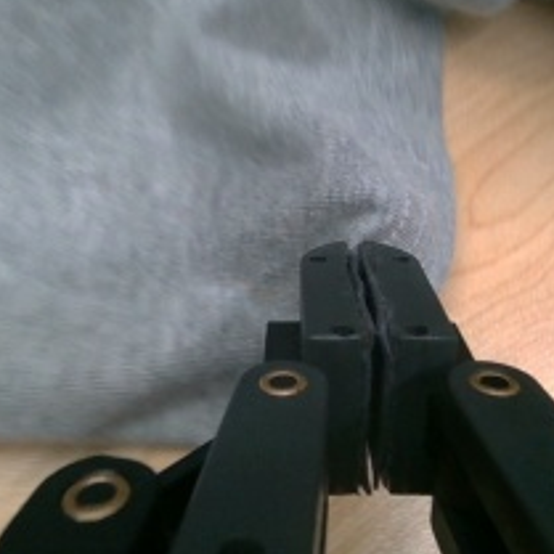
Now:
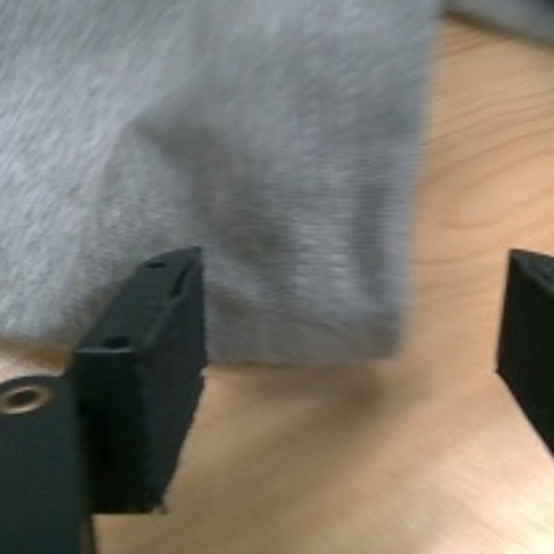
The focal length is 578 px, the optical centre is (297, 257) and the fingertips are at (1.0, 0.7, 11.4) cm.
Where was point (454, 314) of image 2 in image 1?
[497, 326]
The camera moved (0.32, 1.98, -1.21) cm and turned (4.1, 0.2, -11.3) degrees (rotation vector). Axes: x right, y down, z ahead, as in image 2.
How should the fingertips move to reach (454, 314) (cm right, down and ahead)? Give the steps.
Same point in image 1: (497, 326)
Lens distortion: small
Without the rotation = (497, 326) rotated by (-4.1, -0.2, 11.3) degrees = (476, 406)
Disparity in y = 406 − 314 = 92 px
Pixels from centre = 406 − 257 = 149 px
Depth = (focal length × move down − pixels from centre × move ahead) / disparity = (578 × 1.98 − 149 × (-1.21)) / 92 = (1144.44 − (-180.29)) / 92 = 1324.73 / 92 = 14.4 cm
Right of the camera = (x − centre x) × depth / focal length = (454 − 297) × 14.4 / 578 = 3.9 cm
Down from the camera = (y − centre y) × depth / focal length = (314 − 257) × 14.4 / 578 = 1.4 cm
Offset = (right, down, depth) − fingertips = (3.9, 1.4, 14.4) − (1.0, 0.7, 11.4) = (2.9, 0.7, 3.0) cm
Would closing now pinch that exact spot? no
